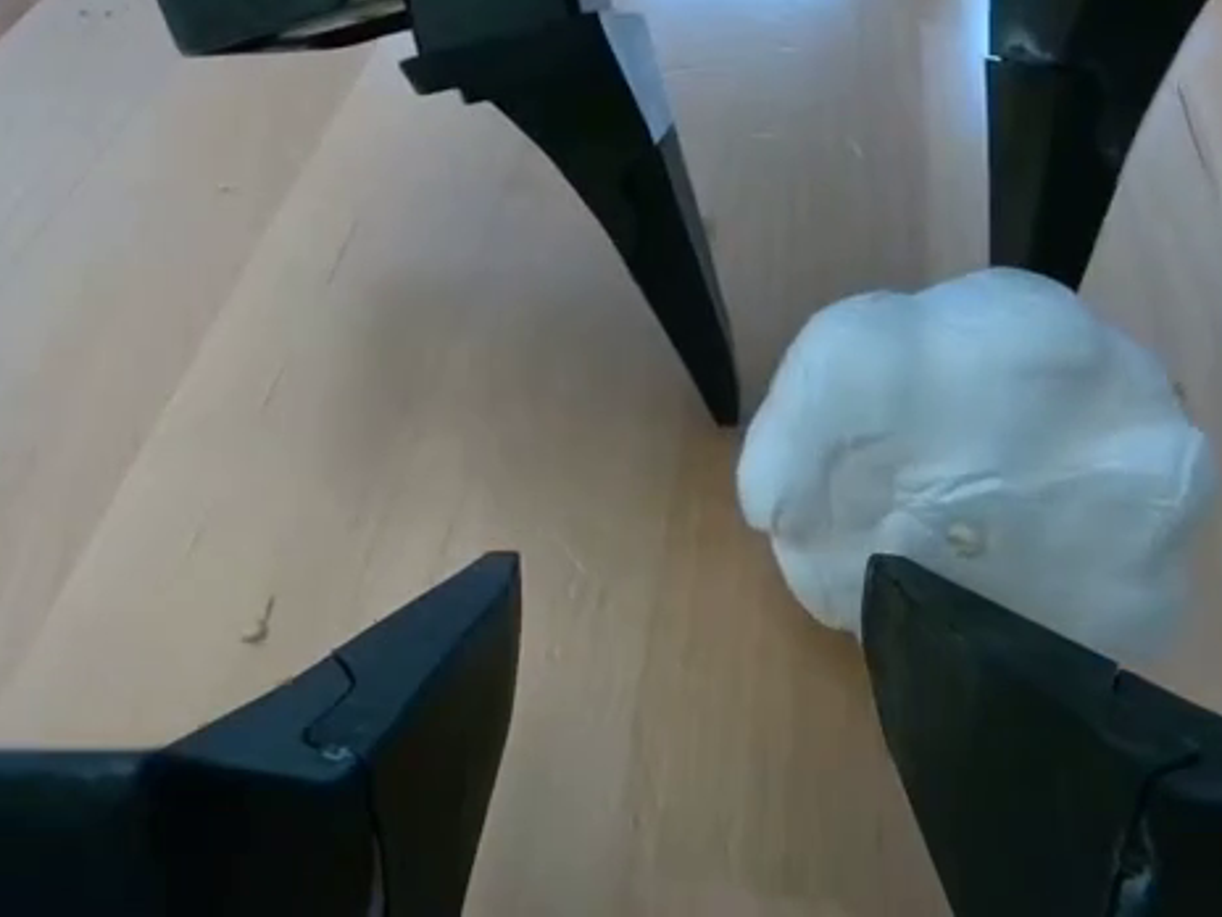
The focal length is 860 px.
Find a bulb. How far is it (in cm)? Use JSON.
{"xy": [981, 457], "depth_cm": 10.3}
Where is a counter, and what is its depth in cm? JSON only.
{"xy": [143, 364], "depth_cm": 16.0}
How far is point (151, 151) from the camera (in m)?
0.19
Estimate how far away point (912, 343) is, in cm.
10.7
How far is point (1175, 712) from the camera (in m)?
0.07
